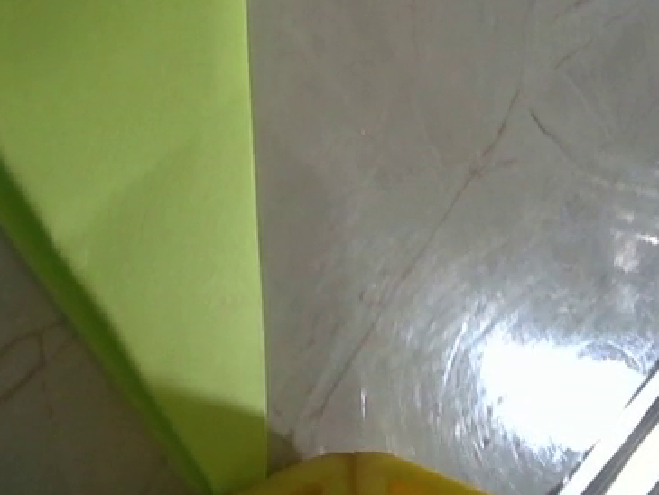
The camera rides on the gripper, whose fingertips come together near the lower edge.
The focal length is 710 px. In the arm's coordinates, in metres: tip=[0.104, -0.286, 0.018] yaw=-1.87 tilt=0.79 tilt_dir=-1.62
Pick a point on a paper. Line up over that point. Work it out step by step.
Paper: at (87, 60)
Going straight down, the gripper lands at: (332, 480)
Offset right in the picture ~ -0.030 m
Offset up in the picture ~ 0.058 m
Picture right, in the arm's axes = (cos(yaw), sin(yaw)) = (cos(-1.87), sin(-1.87)) = (-0.295, -0.956)
Picture up, in the arm's axes = (-sin(yaw), cos(yaw)) = (0.956, -0.295)
Move = offset right * picture right + offset up * picture up = -0.030 * (-0.295, -0.956) + 0.058 * (0.956, -0.295) = (0.064, 0.012) m
New position = tip + move = (0.104, -0.286) + (0.064, 0.012) = (0.168, -0.274) m
Distance to move = sqrt(0.064**2 + 0.012**2) = 0.065 m
Already lined up (within 0.02 m)? 0.065 >= 0.02, so no
